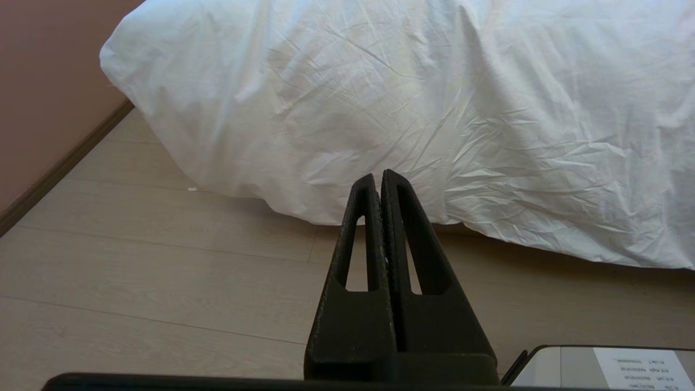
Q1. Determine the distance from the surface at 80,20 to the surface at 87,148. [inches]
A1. 16.4 in.

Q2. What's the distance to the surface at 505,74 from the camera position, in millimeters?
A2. 488 mm.

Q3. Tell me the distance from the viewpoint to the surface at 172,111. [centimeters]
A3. 64.6 cm.

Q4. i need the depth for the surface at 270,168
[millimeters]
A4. 653 mm.

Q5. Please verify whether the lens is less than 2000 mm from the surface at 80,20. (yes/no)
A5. Yes.

